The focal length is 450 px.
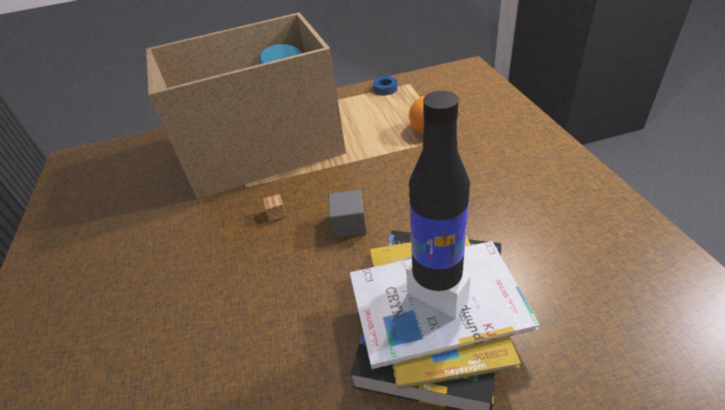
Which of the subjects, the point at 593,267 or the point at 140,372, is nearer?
the point at 140,372

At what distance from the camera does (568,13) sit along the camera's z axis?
1714mm

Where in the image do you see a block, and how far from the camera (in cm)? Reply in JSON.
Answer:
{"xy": [274, 207], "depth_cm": 77.2}

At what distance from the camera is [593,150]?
1976mm

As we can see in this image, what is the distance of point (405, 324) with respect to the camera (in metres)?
0.548

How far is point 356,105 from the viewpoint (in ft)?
3.437

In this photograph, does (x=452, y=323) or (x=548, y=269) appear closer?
(x=452, y=323)

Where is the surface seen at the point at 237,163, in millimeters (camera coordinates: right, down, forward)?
(-232, -77, 837)

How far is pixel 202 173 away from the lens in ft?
2.701

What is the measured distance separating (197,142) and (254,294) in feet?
0.960

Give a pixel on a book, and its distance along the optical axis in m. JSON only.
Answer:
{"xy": [430, 328], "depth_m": 0.541}

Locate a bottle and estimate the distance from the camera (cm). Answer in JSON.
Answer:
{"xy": [439, 197], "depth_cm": 42.5}

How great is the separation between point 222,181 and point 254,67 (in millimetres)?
229

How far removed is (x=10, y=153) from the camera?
154.0 centimetres

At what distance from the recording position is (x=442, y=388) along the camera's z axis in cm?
50.7

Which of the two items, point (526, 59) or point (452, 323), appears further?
point (526, 59)

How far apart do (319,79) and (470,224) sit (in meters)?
0.360

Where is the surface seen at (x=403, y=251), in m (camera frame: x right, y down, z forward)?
(0.058, 0.067, 0.647)

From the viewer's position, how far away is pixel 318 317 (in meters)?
0.634

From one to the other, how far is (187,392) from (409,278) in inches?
12.39
